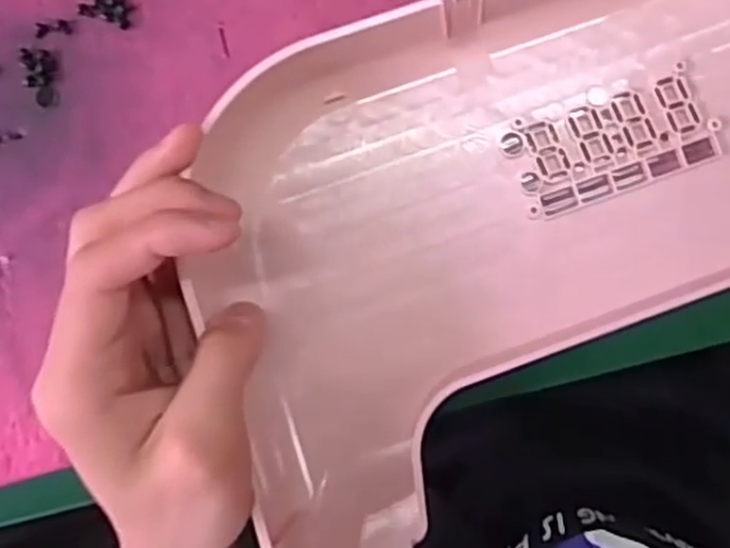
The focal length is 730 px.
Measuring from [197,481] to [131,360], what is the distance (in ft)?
0.143

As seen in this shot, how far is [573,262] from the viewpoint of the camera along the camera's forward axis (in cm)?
28.8

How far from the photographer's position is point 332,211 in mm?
300

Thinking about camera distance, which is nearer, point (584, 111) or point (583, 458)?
point (584, 111)

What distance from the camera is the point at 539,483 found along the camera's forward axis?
1.396ft

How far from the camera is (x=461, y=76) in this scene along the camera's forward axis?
29.2 centimetres

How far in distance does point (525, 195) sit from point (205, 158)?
0.413 feet

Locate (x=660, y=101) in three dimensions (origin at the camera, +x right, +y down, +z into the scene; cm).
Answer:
(12.3, -7.1, 28.1)

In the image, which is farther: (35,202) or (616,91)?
(35,202)

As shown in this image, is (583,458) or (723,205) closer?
(723,205)

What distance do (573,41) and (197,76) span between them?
159 millimetres

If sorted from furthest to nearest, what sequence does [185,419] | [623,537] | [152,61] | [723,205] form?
[623,537]
[152,61]
[723,205]
[185,419]

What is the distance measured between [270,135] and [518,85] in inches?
4.06

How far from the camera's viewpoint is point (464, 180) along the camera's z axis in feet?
0.961

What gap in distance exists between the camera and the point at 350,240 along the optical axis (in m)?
0.301

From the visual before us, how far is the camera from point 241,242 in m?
0.298

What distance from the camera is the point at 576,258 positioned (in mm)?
287

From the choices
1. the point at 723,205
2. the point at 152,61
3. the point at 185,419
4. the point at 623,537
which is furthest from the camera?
the point at 623,537

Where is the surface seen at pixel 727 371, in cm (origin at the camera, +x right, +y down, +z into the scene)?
(22.7, 6.0, 44.4)

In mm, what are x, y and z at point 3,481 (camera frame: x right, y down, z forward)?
(-137, 76, 334)

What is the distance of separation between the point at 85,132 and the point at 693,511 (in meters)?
0.377

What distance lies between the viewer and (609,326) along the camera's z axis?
284 millimetres

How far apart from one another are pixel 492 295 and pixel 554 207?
43mm
